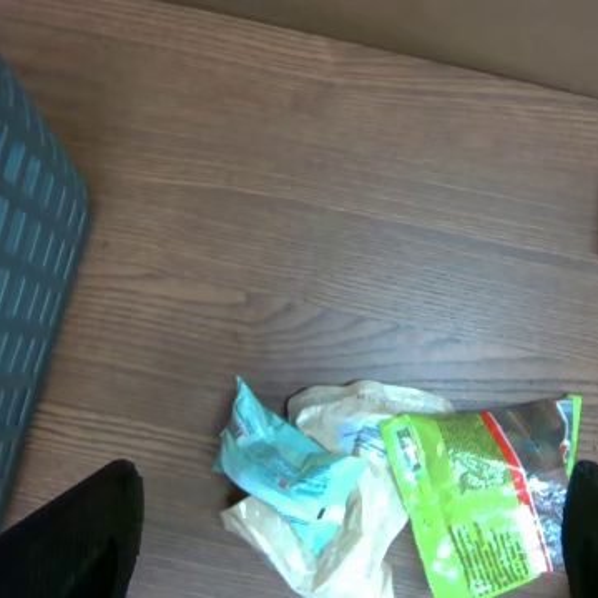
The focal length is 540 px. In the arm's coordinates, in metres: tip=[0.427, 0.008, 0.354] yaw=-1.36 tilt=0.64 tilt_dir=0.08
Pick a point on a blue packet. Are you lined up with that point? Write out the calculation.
Blue packet: at (301, 479)
Where the gripper would land if lowered vertically: (304, 421)
Offset right in the image: about -0.002 m
Offset up in the image: about -0.037 m
Image right, in the arm's axes = (cos(yaw), sin(yaw)) = (cos(-1.36), sin(-1.36)) = (0.209, -0.978)
Image up, in the arm's axes = (-sin(yaw), cos(yaw)) = (0.978, 0.209)
Move = offset right * image right + offset up * image up = -0.002 * (0.209, -0.978) + (-0.037) * (0.978, 0.209) = (-0.037, -0.006) m
New position = tip + move = (0.427, 0.008) + (-0.037, -0.006) = (0.390, 0.002) m
Distance to move = sqrt((-0.037)^2 + (-0.006)^2) = 0.037 m
Lined up (within 0.02 m)? 0.037 >= 0.02, so no
